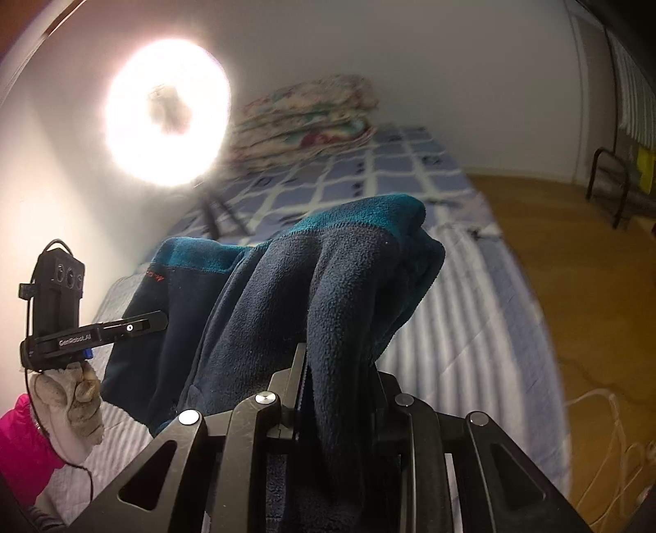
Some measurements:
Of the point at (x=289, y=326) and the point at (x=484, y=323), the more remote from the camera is the point at (x=484, y=323).
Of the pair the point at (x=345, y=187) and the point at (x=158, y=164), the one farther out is the point at (x=345, y=187).
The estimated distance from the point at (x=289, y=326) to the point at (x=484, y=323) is 240 mm.
